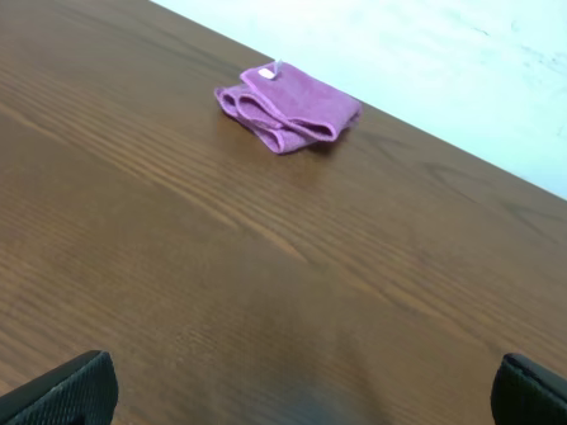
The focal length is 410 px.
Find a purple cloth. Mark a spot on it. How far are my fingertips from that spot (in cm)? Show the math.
Where the fingertips would meet: at (296, 374), depth ≈ 9.5 cm
Purple cloth: at (296, 112), depth ≈ 42.7 cm
Ahead = object depth − fingertip depth = 42.7 − 9.5 = 33.2 cm
Right of the fingertips ≈ -0.4 cm
Down from the fingertips ≈ -15.5 cm
Straight-line distance = √(ahead² + right² + down²) = √(33.2² + (-0.4)² + (-15.5)²) = 36.6 cm
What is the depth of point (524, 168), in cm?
60.0
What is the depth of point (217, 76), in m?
0.506
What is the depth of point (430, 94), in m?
0.585
